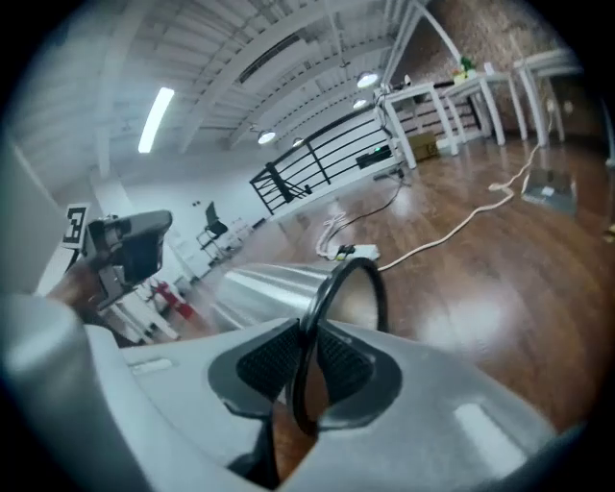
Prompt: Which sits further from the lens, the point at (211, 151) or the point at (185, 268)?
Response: point at (211, 151)

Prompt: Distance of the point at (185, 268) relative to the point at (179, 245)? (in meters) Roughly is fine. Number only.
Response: 0.5

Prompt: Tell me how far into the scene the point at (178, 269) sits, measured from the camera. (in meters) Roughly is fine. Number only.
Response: 2.1

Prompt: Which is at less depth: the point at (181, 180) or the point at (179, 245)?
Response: point at (179, 245)

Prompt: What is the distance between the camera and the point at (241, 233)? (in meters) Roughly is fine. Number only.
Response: 3.3

